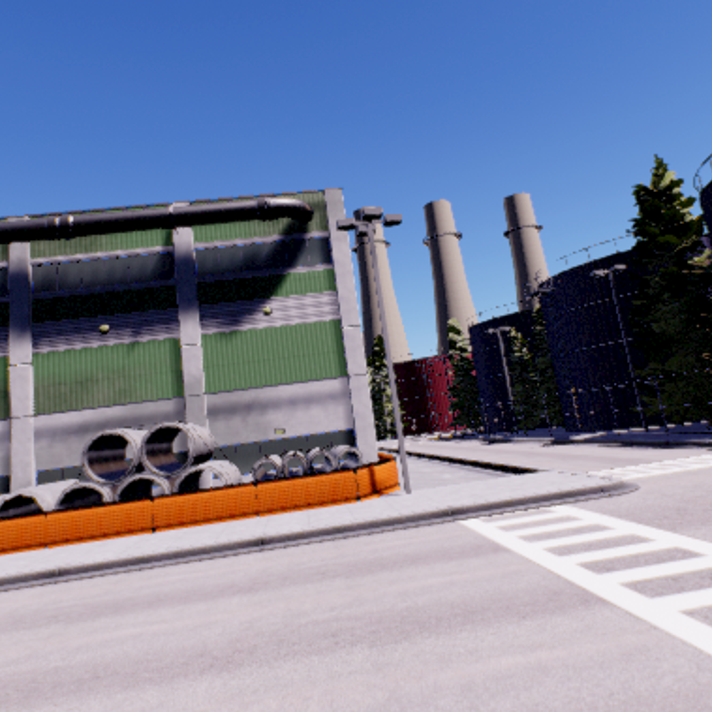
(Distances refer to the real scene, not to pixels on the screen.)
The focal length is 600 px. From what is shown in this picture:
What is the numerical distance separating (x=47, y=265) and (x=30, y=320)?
9.42ft

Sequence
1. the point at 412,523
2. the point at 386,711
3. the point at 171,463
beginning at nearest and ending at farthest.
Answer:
1. the point at 386,711
2. the point at 412,523
3. the point at 171,463

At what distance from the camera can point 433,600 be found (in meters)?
9.52

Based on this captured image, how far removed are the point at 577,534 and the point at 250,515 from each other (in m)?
11.1

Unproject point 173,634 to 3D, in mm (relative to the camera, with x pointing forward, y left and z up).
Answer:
(9599, 2792, -4182)

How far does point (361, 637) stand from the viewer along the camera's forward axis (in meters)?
8.30

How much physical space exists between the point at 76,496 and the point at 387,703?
68.8 feet

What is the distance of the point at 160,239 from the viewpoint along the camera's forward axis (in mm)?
30348

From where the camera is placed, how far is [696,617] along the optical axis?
7455mm

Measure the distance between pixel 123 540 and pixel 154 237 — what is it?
16561 mm

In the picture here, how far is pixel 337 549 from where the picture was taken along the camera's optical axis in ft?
47.5

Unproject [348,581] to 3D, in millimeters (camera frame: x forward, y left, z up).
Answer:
(11359, 153, -4026)

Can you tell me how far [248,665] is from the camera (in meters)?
7.84

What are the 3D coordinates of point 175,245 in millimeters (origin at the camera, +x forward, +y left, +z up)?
(30168, 9241, 5747)

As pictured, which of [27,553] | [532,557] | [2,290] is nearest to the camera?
[532,557]

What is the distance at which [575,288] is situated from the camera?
45.5 m

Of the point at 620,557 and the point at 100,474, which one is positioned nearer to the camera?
the point at 620,557

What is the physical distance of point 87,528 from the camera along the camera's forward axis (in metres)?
19.7

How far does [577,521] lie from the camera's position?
550 inches

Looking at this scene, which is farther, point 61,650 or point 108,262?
point 108,262

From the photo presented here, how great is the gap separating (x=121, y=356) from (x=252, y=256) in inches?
320

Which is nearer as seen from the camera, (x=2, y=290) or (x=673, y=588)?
(x=673, y=588)

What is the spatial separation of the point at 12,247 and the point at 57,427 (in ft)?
30.4
